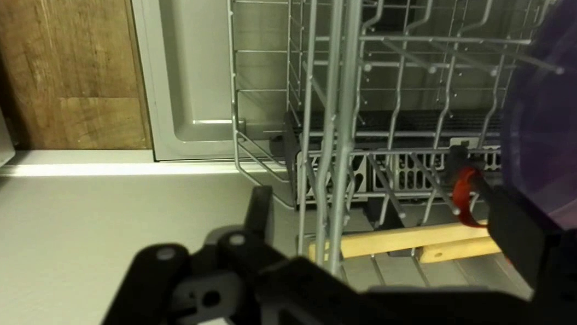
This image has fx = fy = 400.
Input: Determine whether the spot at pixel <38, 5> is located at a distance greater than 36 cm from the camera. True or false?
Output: True.
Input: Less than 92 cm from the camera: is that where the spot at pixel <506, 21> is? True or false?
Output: True.
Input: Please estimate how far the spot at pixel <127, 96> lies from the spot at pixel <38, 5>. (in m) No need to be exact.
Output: Approximately 0.21 m.
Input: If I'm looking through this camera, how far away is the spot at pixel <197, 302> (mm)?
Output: Approximately 113 mm.
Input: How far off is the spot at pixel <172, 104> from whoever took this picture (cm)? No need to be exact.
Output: Approximately 63 cm.
